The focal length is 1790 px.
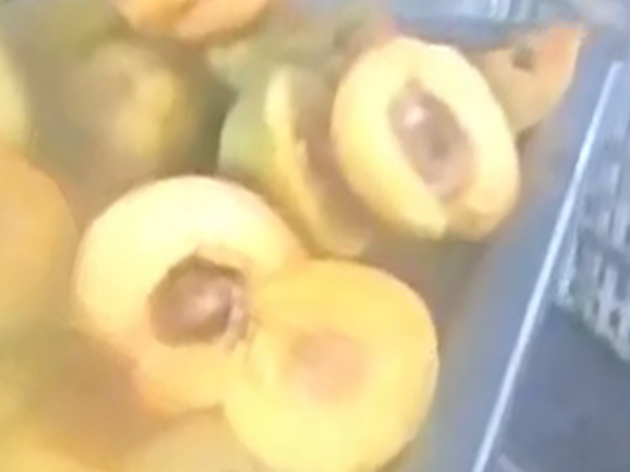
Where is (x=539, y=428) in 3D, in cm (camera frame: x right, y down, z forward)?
(13.8, 11.9, 112.1)

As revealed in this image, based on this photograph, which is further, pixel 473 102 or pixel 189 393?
pixel 473 102

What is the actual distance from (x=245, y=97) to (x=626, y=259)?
603 mm

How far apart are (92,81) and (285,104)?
69 millimetres

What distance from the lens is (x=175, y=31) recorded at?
594 millimetres

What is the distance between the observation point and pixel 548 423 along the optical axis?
1121 mm

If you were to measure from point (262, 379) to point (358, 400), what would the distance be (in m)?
0.03

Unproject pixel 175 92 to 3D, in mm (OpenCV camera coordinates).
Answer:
(-43, -44, 554)

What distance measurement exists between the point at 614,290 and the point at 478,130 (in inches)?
23.12

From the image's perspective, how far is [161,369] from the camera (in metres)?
0.50

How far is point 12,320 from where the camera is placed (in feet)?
1.66

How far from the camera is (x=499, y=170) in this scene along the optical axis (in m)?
0.56

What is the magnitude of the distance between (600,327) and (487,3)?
0.734 ft

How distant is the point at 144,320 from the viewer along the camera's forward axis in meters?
0.50

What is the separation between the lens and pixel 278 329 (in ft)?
1.51

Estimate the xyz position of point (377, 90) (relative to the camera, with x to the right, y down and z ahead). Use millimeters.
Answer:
(18, -44, 541)

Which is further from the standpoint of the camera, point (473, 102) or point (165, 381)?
point (473, 102)

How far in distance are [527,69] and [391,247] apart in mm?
80

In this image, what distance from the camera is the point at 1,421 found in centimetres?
50.8

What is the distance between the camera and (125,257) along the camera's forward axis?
49.9cm
